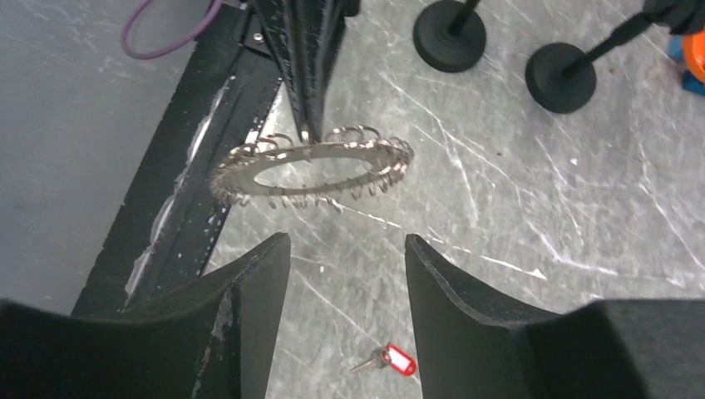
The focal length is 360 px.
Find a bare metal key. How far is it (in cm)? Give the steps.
Pixel: (377, 361)
Opposite edges: (356, 366), (387, 355)
Apparent span = √((387 - 356)² + (366 - 355)²) = 33 px
Actual span ≈ 4.1 cm
Depth = focal length × actual span / apparent span = 360 × 4.1 / 33 = 44.7 cm
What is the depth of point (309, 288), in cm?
45.1
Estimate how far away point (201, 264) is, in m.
0.437
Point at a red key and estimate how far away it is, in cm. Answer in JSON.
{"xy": [402, 363], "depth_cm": 45.1}
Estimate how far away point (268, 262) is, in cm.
11.4
